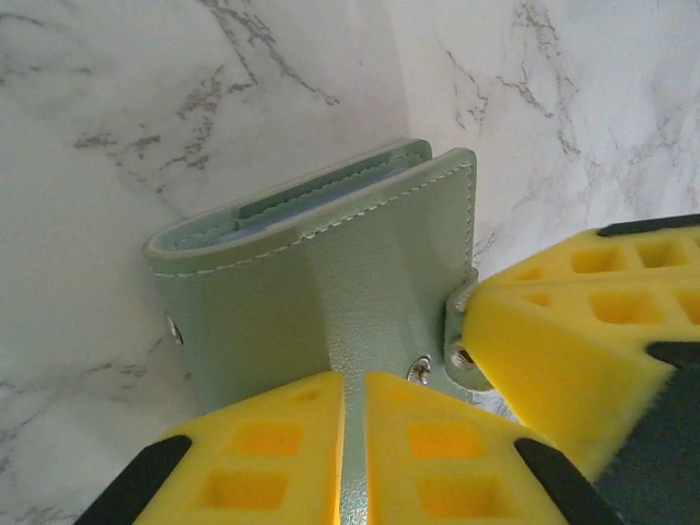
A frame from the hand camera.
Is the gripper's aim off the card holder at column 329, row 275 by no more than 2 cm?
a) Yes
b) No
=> b)
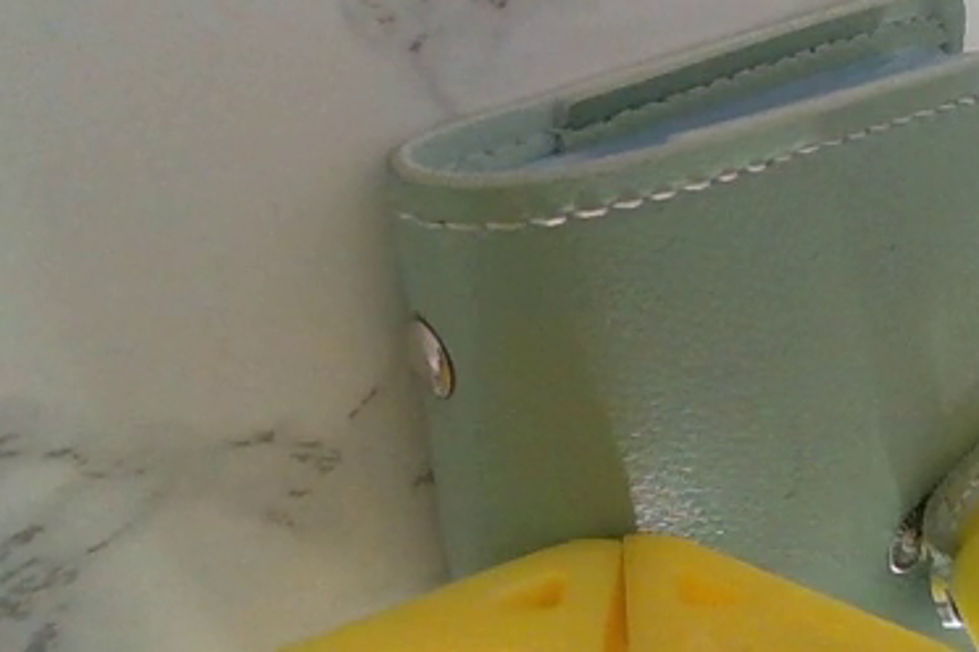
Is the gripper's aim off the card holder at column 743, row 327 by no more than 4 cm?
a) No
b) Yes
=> b)
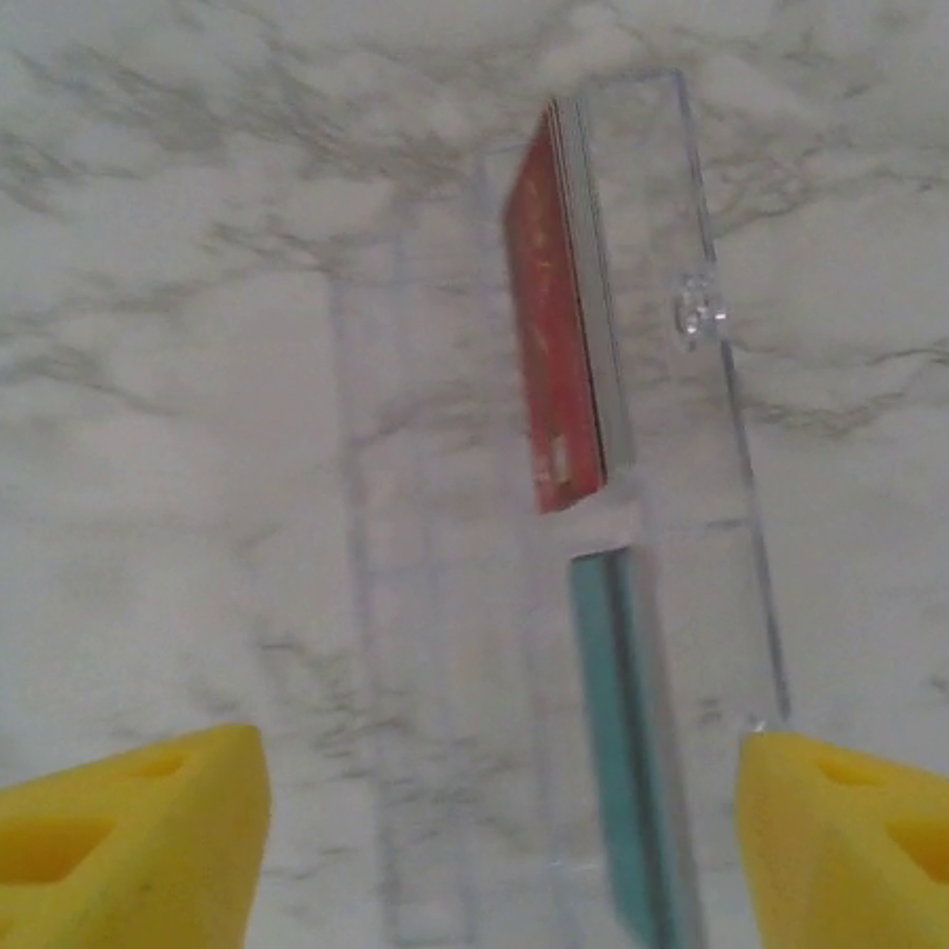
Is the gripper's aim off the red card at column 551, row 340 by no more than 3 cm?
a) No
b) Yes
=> b)
